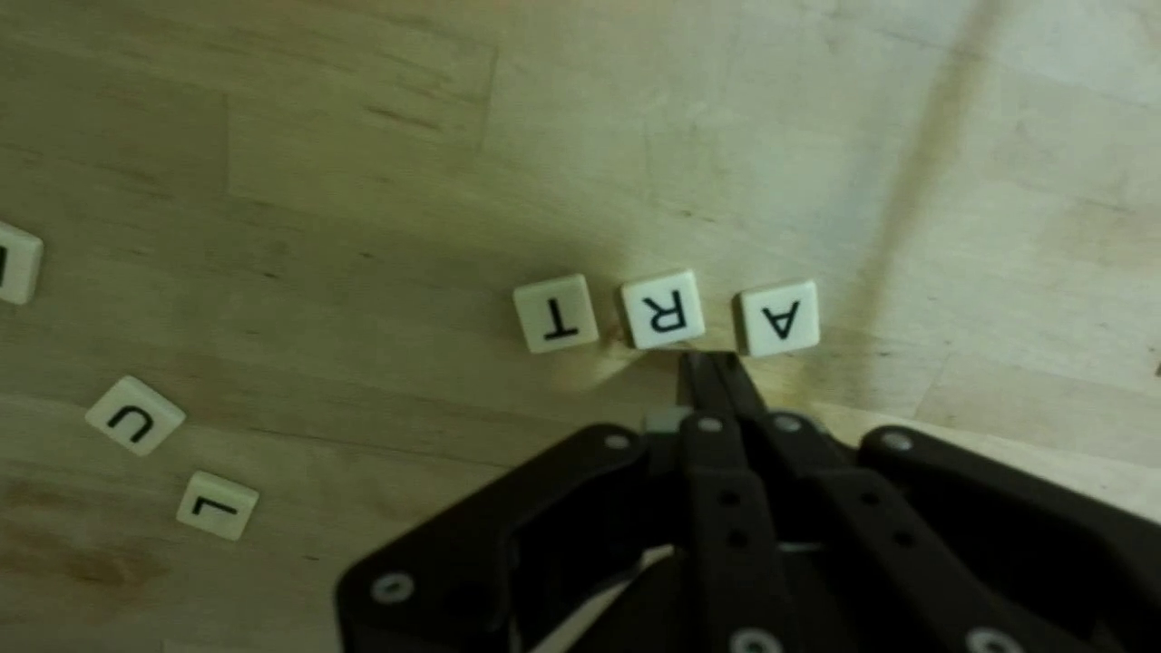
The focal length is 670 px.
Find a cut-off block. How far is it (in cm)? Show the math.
Location: (17, 263)
Edge pixels: (22, 229), (22, 304)
Span in pixels = 304 - 229 = 75 px
True span: about 1.9 cm
Depth = focal length * true span / span in pixels = 670 * 1.9 / 75 = 17.0 cm
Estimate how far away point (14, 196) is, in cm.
15.6
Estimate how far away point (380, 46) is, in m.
0.143
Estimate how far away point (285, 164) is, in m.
0.154
